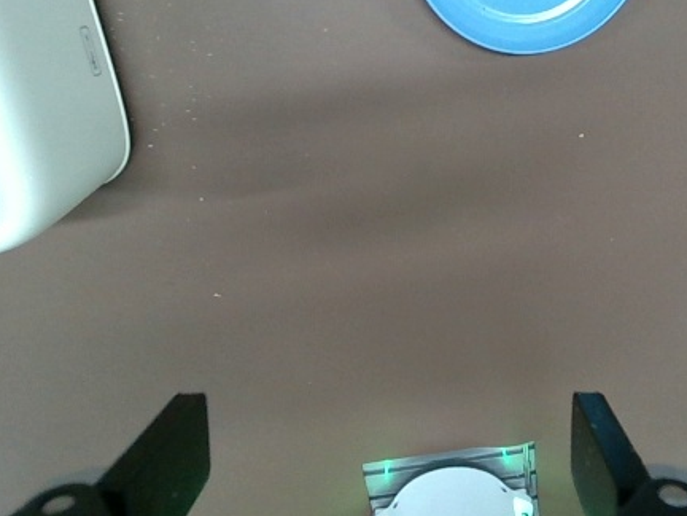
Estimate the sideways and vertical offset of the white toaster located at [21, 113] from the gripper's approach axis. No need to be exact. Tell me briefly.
It's 0.24 m to the left and 0.08 m up.

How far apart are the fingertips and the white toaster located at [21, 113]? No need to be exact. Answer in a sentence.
The white toaster located at [21, 113] lies roughly 0.33 m from the fingertips.

